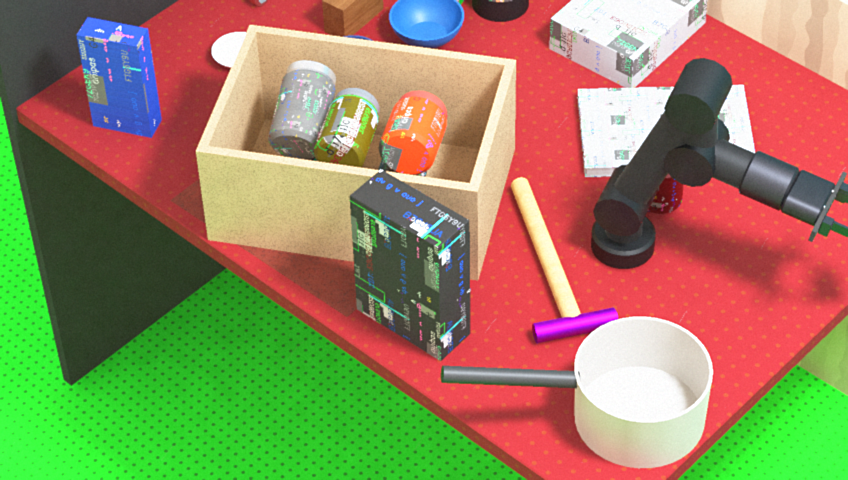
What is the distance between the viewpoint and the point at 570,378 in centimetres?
263.9

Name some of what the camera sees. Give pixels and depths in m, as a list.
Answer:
- jar [348, 128]: 2.851 m
- box [119, 77]: 3.017 m

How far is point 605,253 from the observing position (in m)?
2.877

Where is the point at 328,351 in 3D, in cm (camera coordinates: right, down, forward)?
(-16.2, 18.9, 363.1)

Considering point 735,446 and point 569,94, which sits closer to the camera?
point 569,94

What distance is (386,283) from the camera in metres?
2.761

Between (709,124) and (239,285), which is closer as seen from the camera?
(709,124)

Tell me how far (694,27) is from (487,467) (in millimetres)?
789

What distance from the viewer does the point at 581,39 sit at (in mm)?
3141

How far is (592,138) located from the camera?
9.982ft

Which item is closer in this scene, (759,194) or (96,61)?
(759,194)

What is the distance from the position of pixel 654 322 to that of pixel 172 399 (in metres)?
1.129

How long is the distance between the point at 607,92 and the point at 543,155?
14.8 cm

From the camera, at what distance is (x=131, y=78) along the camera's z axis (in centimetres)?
301.1

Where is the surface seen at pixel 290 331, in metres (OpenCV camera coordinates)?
(-0.229, 0.157, 3.664)

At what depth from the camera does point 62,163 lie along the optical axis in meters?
3.283

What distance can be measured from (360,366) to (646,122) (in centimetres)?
78.9

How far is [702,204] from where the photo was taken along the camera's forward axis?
2.973 meters
